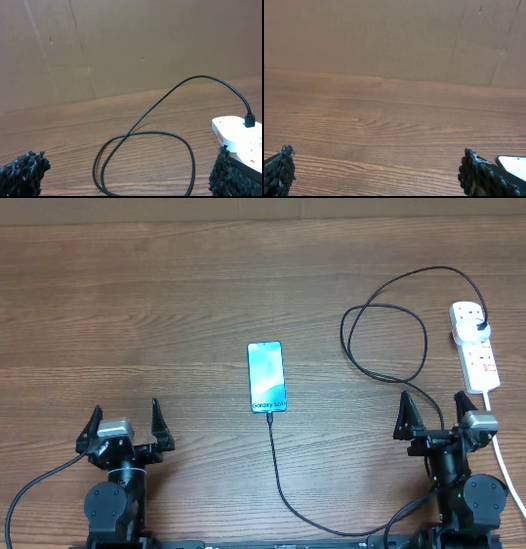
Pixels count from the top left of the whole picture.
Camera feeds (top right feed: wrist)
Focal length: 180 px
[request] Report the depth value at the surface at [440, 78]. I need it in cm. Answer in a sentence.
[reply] In this image, the depth of the surface at [440, 78] is roughly 62.7 cm.
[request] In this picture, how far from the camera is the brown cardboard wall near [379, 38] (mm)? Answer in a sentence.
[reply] From the viewpoint of this photo, the brown cardboard wall near [379, 38] is 569 mm away.
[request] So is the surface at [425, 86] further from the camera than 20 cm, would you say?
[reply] Yes.
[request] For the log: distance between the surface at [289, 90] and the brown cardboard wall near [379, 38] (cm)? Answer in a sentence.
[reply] A string stretched from the surface at [289, 90] to the brown cardboard wall near [379, 38] would measure 31.7 cm.
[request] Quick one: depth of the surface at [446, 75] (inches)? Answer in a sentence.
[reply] The depth of the surface at [446, 75] is 24.5 in.
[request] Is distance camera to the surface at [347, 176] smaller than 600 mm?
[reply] Yes.
